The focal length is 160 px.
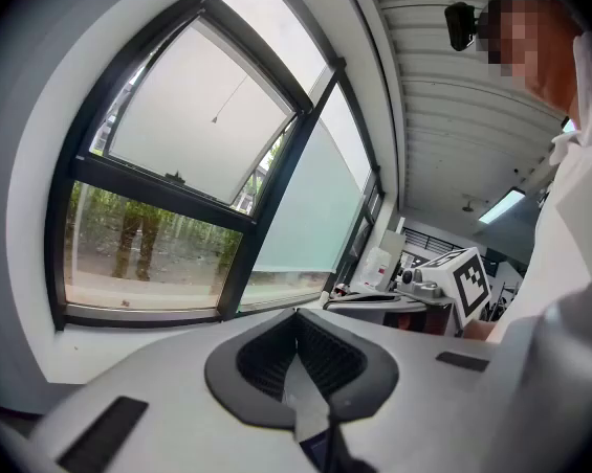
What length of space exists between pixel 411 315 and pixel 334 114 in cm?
163.4

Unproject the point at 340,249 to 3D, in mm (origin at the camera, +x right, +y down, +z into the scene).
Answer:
(644, 193, 2267)

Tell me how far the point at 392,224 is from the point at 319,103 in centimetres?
336.3

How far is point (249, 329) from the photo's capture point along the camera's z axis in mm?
72

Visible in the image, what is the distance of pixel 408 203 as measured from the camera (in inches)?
139.55

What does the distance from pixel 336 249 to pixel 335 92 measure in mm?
1843

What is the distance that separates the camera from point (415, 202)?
3286 millimetres

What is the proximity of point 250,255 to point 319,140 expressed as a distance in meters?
1.038

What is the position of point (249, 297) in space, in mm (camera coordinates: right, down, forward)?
(-392, 525, 1273)

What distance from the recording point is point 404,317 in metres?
0.136

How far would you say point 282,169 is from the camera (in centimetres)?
86.1

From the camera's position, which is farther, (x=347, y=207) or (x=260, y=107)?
(x=347, y=207)

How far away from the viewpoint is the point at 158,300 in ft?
2.364

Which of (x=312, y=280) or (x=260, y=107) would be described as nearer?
(x=260, y=107)

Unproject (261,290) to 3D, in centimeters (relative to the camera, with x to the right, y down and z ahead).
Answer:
(-32.1, 50.4, 141.4)

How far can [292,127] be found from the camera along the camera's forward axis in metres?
0.866

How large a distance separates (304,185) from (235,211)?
660mm

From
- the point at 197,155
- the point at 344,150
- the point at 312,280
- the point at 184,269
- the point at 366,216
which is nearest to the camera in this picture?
the point at 197,155

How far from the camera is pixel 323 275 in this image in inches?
88.56

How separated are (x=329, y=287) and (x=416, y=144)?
245.0 centimetres

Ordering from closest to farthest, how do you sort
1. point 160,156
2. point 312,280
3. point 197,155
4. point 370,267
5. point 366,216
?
point 160,156
point 197,155
point 370,267
point 312,280
point 366,216

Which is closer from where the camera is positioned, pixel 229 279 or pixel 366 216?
pixel 229 279

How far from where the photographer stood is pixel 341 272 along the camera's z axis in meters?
2.442
